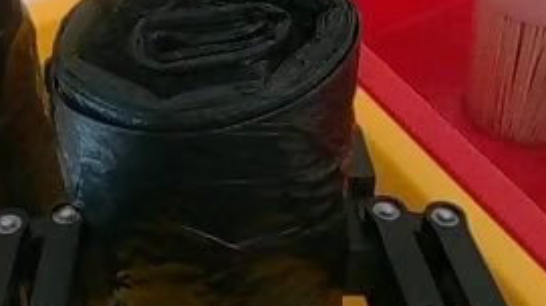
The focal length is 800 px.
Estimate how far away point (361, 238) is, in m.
0.154
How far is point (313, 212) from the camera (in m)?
0.140
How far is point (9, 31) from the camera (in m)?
0.163
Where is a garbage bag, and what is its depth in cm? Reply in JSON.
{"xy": [204, 97], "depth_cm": 12.5}
